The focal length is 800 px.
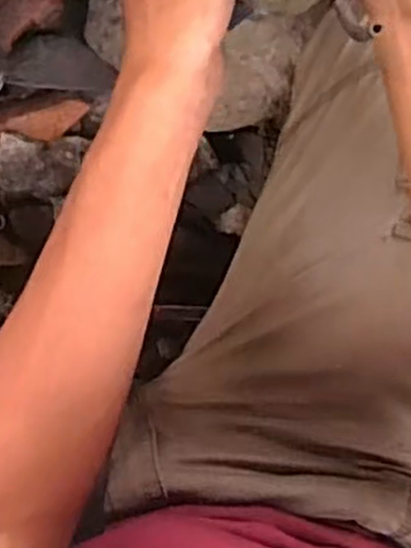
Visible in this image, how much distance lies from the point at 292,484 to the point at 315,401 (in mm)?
59

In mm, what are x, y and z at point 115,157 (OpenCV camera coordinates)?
(-42, -55, 373)

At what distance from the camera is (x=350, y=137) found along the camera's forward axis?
52.9 cm

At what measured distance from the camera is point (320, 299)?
0.523 m

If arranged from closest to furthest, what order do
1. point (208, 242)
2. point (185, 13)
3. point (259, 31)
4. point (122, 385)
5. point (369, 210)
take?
point (185, 13)
point (122, 385)
point (369, 210)
point (259, 31)
point (208, 242)

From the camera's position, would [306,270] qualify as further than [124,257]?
Yes

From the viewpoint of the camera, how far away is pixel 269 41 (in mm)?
610

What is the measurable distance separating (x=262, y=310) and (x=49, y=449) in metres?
0.206

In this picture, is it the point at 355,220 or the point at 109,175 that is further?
the point at 355,220

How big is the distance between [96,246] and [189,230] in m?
0.439

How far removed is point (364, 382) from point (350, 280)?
6.4 centimetres

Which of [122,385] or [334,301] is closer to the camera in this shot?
[122,385]

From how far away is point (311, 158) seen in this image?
1.797 feet

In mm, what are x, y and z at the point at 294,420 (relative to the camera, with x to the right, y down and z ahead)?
(56, 94, 524)

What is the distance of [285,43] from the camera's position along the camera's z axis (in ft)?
2.004

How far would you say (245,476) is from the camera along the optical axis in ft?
1.579

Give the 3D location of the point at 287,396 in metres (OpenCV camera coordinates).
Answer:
(0.052, 0.079, 0.525)

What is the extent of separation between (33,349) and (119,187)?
8.7 centimetres

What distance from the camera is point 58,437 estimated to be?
0.375m

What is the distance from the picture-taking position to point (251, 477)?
48.2cm

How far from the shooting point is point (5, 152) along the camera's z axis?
742 millimetres

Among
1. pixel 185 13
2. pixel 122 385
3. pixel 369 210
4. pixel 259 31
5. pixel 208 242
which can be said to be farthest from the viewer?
pixel 208 242

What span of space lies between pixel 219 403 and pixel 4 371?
0.626 feet
